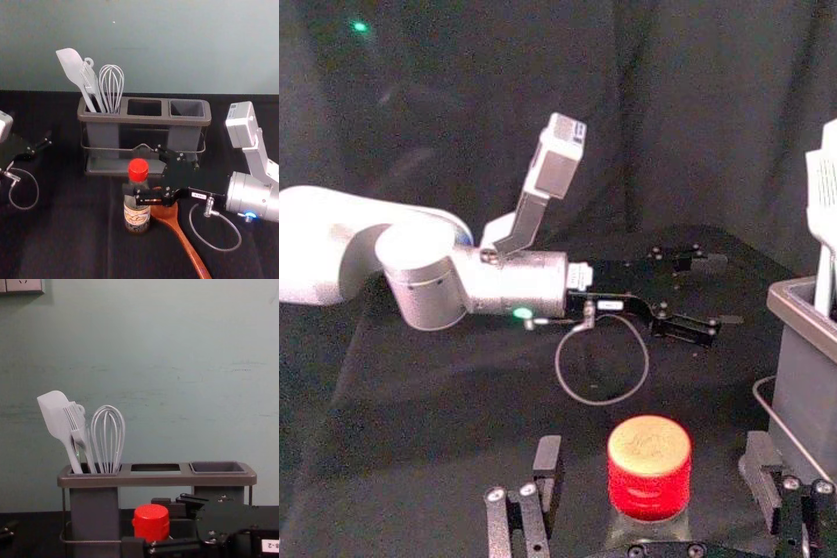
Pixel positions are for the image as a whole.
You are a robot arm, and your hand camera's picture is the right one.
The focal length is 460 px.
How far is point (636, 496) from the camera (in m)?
0.151
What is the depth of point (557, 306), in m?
0.382
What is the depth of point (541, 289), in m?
0.376
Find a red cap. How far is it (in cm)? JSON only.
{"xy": [649, 464], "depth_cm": 15.0}
